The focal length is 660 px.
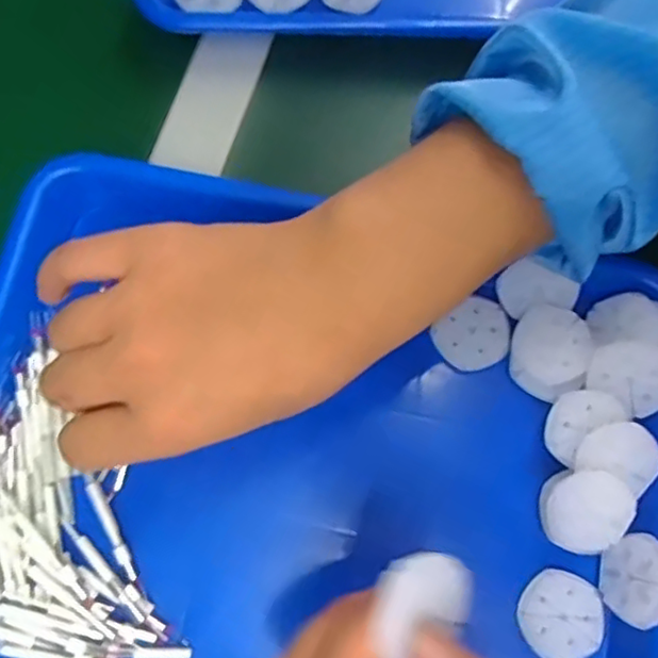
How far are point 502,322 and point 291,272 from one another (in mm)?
137

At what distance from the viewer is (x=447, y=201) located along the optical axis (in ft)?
0.80

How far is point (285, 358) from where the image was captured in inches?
9.64

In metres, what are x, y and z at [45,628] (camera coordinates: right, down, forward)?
(-0.124, 0.131, 0.289)

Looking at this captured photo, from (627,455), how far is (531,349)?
64 mm

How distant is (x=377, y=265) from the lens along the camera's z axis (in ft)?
0.81

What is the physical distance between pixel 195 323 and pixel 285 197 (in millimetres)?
109

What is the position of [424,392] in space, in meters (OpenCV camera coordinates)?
(0.048, 0.032, 0.334)

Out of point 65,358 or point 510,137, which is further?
point 65,358

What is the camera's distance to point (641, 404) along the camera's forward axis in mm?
311

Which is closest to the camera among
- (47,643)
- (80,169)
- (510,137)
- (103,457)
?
(510,137)

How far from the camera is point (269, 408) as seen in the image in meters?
0.25

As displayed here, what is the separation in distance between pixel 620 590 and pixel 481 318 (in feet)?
0.45

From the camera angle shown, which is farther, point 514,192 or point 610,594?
point 610,594

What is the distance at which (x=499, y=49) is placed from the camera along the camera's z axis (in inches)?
10.55

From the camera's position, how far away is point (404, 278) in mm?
248

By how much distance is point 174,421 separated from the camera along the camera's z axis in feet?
0.80

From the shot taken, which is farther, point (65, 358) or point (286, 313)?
point (65, 358)

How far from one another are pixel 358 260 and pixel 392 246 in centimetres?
1.4

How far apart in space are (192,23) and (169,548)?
270 mm

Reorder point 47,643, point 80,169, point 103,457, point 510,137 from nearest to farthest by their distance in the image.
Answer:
1. point 510,137
2. point 103,457
3. point 47,643
4. point 80,169

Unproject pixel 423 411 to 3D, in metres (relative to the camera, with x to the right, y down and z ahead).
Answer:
(0.047, 0.042, 0.334)

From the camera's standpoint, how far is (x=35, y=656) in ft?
0.94
